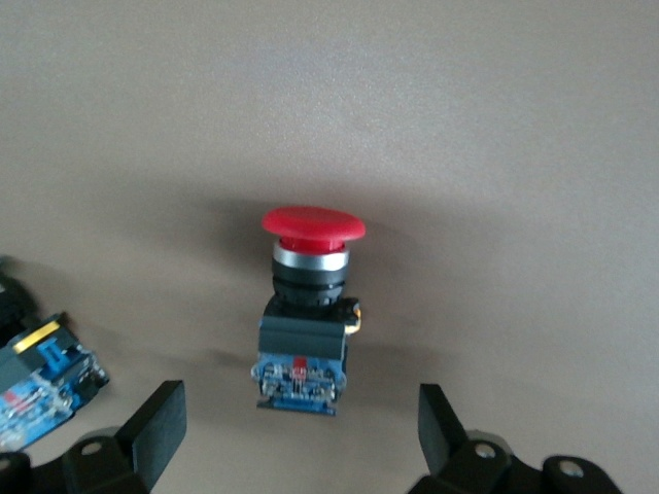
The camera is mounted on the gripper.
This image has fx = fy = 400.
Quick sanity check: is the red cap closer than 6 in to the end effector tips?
Yes

